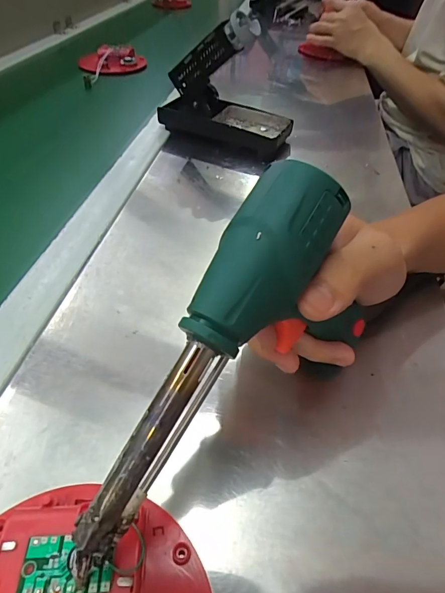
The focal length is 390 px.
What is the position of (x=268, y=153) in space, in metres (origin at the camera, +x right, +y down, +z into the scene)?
(0.060, -0.184, 0.496)

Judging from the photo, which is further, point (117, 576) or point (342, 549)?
point (342, 549)

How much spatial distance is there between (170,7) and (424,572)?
1.682m

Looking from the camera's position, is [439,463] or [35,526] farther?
[439,463]

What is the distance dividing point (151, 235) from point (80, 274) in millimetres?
77

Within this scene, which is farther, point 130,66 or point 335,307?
point 130,66

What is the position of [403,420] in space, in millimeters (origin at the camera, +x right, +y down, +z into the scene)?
(199, 136, 425)

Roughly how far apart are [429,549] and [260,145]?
478 millimetres

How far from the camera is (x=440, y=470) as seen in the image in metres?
0.405

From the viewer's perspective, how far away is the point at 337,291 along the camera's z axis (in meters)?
0.174

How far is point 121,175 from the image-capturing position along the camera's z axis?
17.63 inches

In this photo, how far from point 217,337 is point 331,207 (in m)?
0.072

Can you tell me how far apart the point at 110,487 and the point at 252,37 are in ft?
1.612

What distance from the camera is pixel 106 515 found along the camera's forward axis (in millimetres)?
138

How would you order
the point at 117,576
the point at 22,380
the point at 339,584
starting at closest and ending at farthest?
1. the point at 117,576
2. the point at 22,380
3. the point at 339,584

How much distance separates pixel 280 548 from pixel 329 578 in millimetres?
53

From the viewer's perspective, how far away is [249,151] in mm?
489

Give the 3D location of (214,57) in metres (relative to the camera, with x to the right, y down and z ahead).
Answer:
(-0.010, -0.290, 0.468)

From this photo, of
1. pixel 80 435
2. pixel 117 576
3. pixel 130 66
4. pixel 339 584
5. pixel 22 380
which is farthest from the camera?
pixel 130 66

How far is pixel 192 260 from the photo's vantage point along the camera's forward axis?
0.333m

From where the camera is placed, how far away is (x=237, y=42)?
0.442 metres

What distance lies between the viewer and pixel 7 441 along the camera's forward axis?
214mm

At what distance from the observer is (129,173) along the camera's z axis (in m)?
0.457
